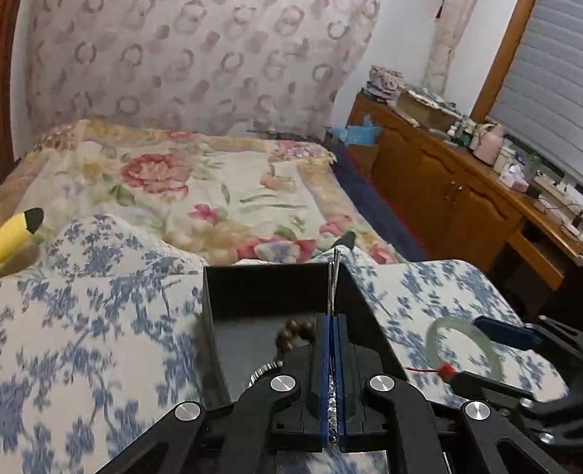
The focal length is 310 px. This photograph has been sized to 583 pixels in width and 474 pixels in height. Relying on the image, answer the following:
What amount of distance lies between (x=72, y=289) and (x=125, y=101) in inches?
72.49

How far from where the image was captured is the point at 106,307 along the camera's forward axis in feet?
0.785

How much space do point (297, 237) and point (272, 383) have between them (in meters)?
0.782

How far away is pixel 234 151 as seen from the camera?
1.224m

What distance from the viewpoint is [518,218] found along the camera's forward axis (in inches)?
42.15

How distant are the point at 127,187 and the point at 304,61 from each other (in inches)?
59.63

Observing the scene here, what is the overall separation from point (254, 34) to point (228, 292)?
1.905 metres

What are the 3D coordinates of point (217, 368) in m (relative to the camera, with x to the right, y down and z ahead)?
(-0.052, 0.087, 0.189)

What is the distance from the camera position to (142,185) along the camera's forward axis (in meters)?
0.885

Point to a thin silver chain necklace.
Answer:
(332,290)

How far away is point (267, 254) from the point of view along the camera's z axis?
0.743 meters

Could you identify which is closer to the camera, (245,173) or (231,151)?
(245,173)

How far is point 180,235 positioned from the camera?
736mm

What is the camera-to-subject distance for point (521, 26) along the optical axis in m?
1.185

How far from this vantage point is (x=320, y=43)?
5.743ft

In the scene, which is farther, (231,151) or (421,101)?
(421,101)

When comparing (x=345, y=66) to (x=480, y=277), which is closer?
(x=480, y=277)

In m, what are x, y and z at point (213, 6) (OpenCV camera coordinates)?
(-0.521, -1.377, 1.411)
